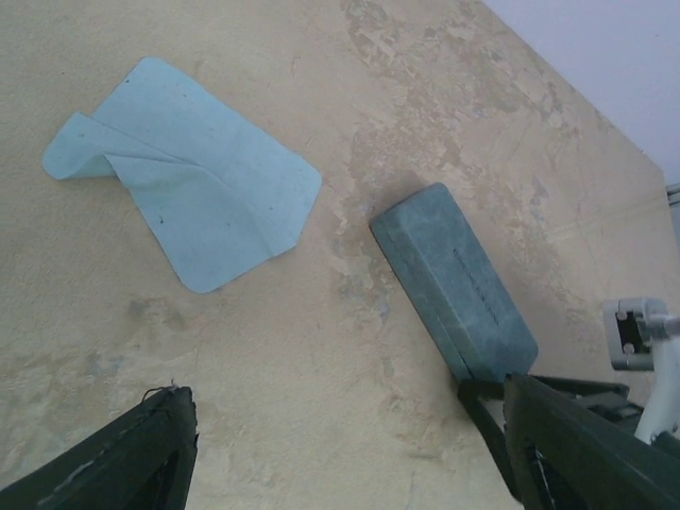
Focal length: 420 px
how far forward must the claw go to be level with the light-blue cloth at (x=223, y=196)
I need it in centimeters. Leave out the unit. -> 16.9
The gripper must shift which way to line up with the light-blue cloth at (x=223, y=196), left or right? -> left
